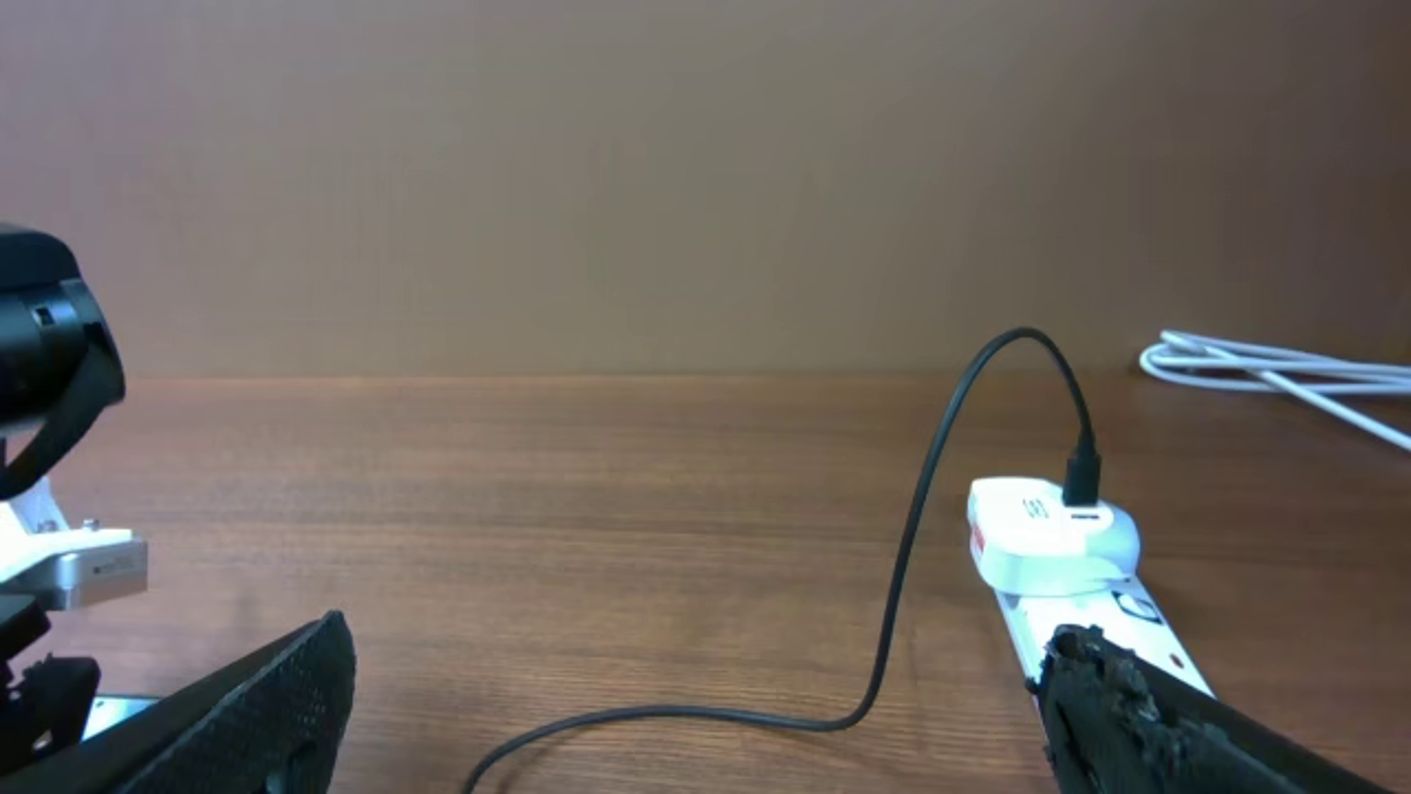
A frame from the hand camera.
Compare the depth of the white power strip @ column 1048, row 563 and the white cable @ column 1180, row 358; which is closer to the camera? the white power strip
